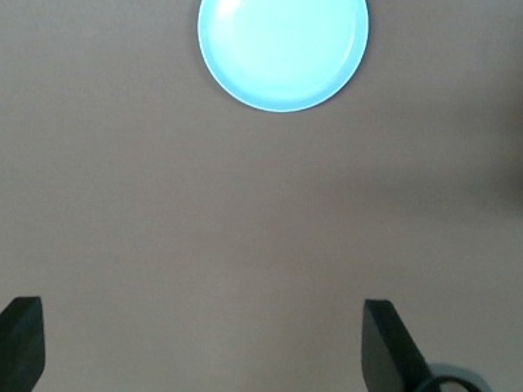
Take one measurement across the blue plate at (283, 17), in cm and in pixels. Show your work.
Actual span ≈ 18.3 cm
Edges: (199, 25), (367, 25)
Span in the image = 367 − 199 = 168 px
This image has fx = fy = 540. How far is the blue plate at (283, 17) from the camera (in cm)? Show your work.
Depth = focal length × actual span ÷ span in the image = 540 × 18.3 ÷ 168 = 58.8 cm
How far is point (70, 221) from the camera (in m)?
0.671
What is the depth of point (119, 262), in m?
0.673
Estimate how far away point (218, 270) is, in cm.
66.2
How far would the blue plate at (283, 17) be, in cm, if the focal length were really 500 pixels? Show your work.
Depth = focal length × actual span ÷ span in the image = 500 × 18.3 ÷ 168 = 54.5 cm
